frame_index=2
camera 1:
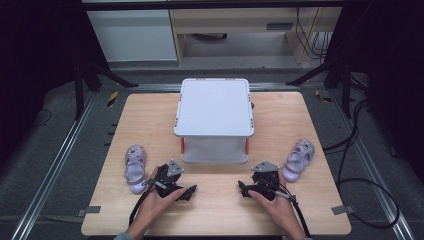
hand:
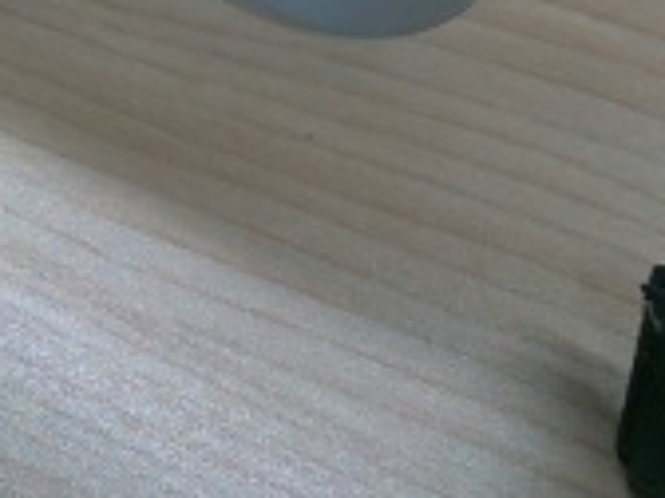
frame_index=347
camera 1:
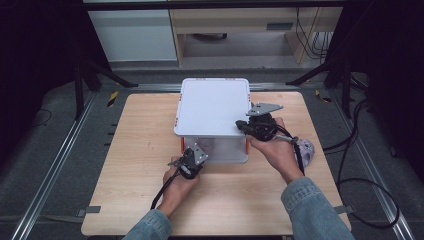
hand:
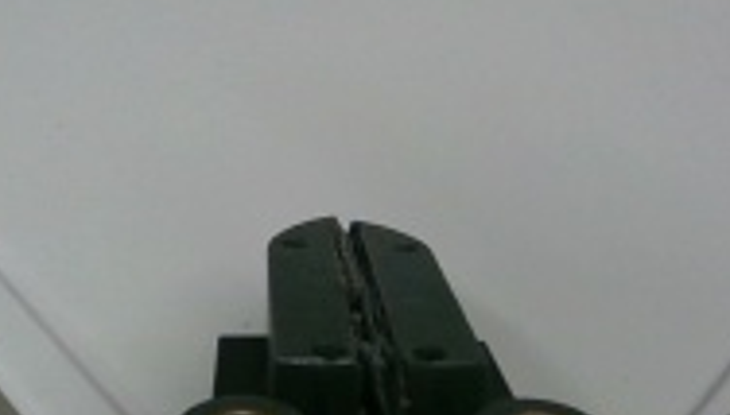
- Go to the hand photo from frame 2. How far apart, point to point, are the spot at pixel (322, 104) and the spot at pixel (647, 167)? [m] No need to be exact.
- In the real scene, the spot at pixel (322, 104) and the spot at pixel (647, 167) are separated by 0.04 m, point to point.
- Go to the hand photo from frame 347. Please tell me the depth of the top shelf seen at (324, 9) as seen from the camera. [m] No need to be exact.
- Measured from the camera, the top shelf seen at (324, 9) is 0.16 m away.
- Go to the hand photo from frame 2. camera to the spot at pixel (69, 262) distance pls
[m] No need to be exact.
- The range from the camera to the spot at pixel (69, 262) is 0.10 m.
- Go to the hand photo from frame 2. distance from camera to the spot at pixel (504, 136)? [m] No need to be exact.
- The depth of the spot at pixel (504, 136) is 0.12 m.
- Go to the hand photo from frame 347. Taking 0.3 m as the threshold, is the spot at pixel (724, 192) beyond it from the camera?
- Nope.
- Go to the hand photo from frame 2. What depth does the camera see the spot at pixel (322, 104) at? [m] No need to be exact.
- Relative to the camera, the spot at pixel (322, 104) sits at a depth of 0.12 m.
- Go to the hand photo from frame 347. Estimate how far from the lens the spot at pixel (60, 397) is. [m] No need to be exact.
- Measured from the camera, the spot at pixel (60, 397) is 0.10 m away.
